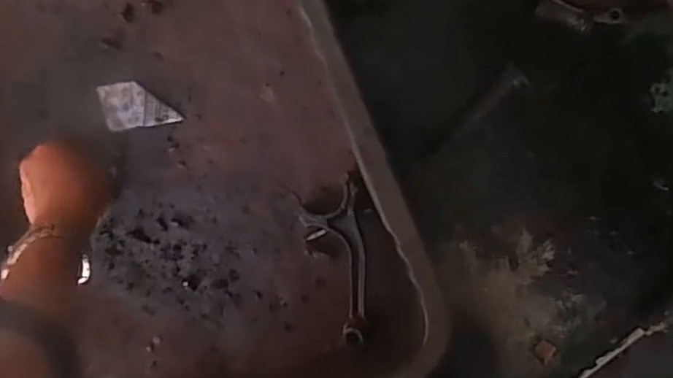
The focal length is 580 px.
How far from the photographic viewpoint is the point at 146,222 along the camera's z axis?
59.9 cm

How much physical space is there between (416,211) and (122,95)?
1.031 feet

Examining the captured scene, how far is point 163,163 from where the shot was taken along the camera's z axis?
1.918 ft

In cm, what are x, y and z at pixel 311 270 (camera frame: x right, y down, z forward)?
(-2.6, 8.5, 60.2)

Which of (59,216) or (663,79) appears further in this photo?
(663,79)

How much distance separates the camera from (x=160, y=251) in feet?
1.988

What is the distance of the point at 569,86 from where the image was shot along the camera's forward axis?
54.4 cm

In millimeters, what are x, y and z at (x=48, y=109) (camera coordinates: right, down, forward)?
(-292, -80, 584)

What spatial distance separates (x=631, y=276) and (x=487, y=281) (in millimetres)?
142

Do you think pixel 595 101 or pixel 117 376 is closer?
pixel 595 101

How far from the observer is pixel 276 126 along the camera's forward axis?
57.7 cm

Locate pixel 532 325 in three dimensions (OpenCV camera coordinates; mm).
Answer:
(202, 141, 593)

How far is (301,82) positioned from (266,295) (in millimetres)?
226

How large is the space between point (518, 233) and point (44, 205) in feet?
1.417

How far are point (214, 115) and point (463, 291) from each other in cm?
30.7

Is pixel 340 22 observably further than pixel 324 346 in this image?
No

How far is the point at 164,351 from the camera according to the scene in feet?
2.046

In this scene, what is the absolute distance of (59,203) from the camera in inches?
17.95

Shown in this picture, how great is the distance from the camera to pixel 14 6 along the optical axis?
0.571m

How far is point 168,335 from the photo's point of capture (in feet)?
2.038

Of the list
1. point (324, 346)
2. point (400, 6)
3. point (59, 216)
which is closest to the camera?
point (59, 216)

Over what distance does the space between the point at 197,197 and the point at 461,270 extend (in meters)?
0.280

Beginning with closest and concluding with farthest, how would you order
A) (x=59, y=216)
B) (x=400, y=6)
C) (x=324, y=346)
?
1. (x=59, y=216)
2. (x=400, y=6)
3. (x=324, y=346)
